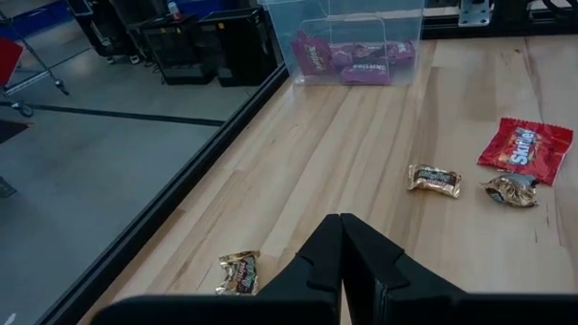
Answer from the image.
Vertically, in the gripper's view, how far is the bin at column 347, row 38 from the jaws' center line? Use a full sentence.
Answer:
In the gripper frame, the vertical correction needed to align with the bin at column 347, row 38 is 90 millimeters up.
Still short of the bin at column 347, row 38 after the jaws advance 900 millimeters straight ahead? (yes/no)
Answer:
No.
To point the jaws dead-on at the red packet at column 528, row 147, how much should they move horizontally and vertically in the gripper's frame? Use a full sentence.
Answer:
The in-plane displacement from the gripper axis to the red packet at column 528, row 147 amounts to 222 millimeters right and 28 millimeters down.
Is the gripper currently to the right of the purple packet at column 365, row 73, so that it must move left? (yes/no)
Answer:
No.
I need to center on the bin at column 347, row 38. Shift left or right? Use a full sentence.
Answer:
In this image, the bin at column 347, row 38 sits on the gripper's right.
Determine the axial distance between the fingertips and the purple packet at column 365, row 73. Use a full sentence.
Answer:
Measured along the approach axis, the fingertips are short of the purple packet at column 365, row 73 by 423 millimeters.
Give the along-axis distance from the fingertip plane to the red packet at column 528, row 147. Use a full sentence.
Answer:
Along where the gripper points, the separation between its tips and the red packet at column 528, row 147 is 218 millimeters.
